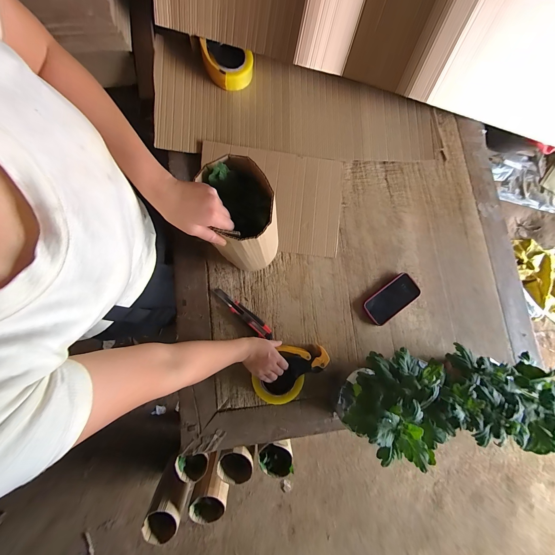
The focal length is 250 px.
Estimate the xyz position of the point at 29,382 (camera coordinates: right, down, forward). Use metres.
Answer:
(-0.164, 0.070, 0.167)

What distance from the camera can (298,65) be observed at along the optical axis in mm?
678

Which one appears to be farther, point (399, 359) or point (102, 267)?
point (399, 359)

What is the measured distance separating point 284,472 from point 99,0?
1.42 metres

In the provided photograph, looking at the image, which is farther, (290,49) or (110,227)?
(290,49)

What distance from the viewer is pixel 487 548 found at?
44.61 inches

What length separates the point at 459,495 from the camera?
1178mm

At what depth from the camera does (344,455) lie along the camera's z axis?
1.16m

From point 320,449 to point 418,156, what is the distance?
4.148 ft

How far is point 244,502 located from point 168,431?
0.49m

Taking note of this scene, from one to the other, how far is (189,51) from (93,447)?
1.50 meters

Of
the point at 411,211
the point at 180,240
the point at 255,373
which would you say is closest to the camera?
the point at 255,373

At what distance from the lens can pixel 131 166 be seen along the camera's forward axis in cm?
30.6

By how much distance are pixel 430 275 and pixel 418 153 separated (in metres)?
0.36

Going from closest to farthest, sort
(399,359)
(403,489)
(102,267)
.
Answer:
(102,267)
(399,359)
(403,489)

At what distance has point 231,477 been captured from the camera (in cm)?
89.5

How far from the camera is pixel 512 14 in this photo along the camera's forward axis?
0.63 m

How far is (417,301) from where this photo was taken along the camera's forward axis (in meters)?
0.70

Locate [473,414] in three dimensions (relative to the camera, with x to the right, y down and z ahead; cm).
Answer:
(32.0, 22.4, 41.1)

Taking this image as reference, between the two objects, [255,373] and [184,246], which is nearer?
[255,373]

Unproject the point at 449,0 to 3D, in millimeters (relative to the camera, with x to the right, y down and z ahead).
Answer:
(426, -686, 626)

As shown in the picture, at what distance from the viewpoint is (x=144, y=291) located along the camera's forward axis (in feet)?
1.38

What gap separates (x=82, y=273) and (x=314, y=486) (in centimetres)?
139.2
